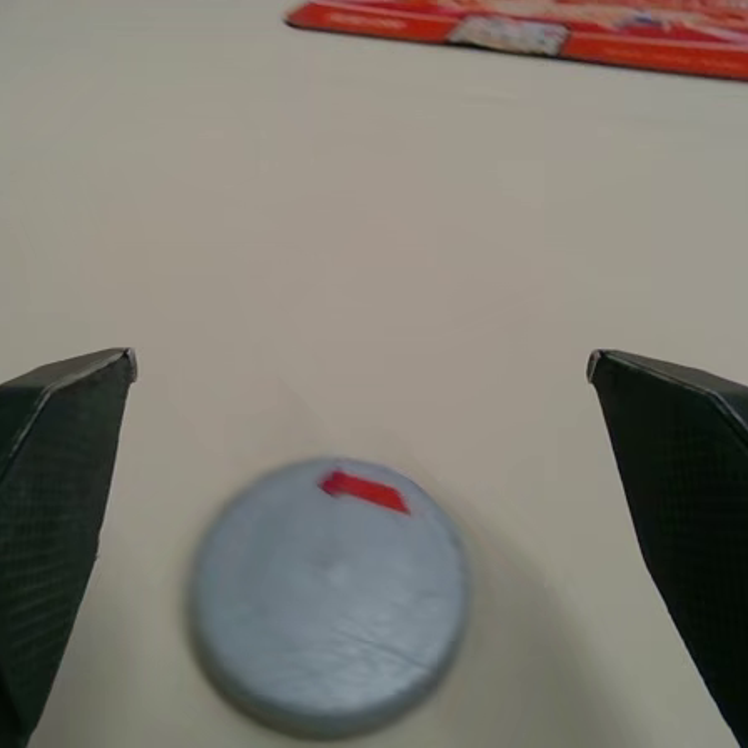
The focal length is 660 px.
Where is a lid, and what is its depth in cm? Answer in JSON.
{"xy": [331, 595], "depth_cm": 11.5}
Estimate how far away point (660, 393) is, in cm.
8.2
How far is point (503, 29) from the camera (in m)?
0.419
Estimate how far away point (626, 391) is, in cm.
9.1
